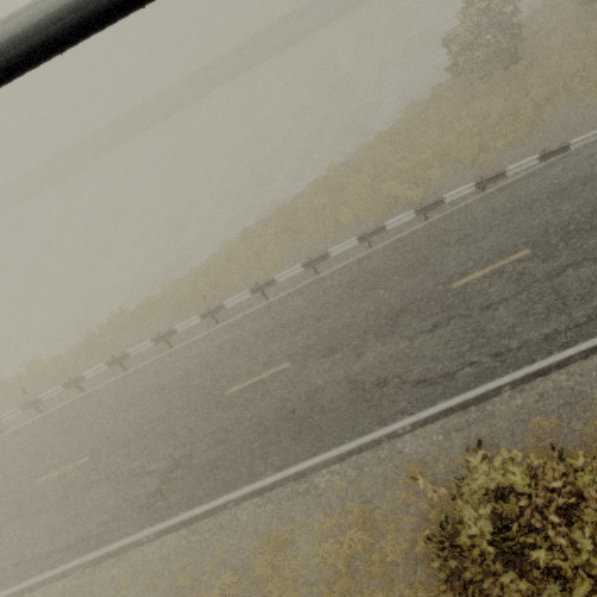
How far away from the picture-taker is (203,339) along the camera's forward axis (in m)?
19.2

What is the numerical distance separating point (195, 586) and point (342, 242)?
12.4 metres

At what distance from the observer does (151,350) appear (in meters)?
20.6

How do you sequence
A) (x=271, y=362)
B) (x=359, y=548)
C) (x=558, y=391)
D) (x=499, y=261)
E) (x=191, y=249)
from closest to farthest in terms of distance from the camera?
1. (x=359, y=548)
2. (x=558, y=391)
3. (x=499, y=261)
4. (x=271, y=362)
5. (x=191, y=249)

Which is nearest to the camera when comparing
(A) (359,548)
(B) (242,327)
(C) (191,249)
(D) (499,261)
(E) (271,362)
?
(A) (359,548)

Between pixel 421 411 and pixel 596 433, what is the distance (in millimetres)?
3721

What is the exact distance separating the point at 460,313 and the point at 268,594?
848 cm

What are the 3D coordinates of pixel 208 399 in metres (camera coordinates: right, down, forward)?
(-2.78, 3.23, 16.52)

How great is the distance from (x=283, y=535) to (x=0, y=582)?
31.1 feet

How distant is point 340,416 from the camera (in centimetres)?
1376

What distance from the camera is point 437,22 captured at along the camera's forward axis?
32248mm

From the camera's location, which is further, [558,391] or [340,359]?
[340,359]

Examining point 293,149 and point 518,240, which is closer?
point 518,240

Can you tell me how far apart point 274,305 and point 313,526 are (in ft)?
27.8

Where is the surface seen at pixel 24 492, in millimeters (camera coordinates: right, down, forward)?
(-9112, 6532, 17361)

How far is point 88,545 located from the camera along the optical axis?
571 inches

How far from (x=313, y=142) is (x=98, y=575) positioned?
22030 mm

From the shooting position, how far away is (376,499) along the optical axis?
11.8m

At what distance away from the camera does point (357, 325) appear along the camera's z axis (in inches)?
626

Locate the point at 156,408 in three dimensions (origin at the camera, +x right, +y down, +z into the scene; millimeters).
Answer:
(-4654, 3685, 17432)

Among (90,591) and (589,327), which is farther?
(90,591)
